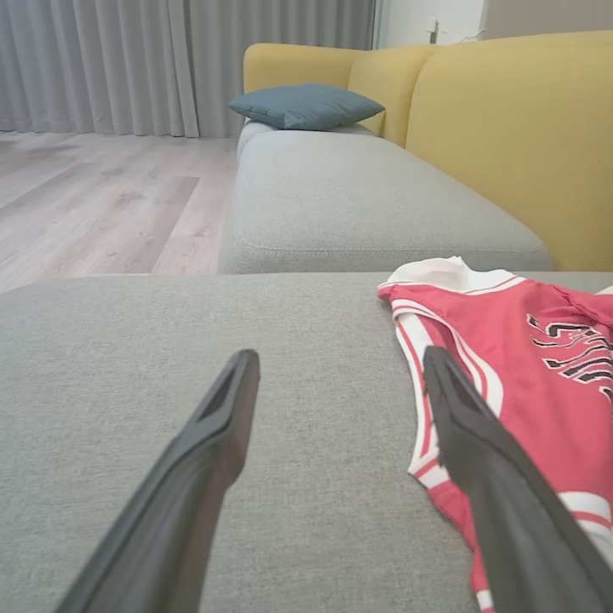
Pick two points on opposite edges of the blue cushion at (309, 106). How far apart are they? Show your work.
Physical span ≈ 64.5 cm
Edge pixels: (229, 103), (383, 110)
Span in the image = √((383 − 229)² + (110 − 103)²) = 154 px
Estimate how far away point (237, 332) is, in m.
0.336
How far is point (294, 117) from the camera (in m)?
1.517
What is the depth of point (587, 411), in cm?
22.7
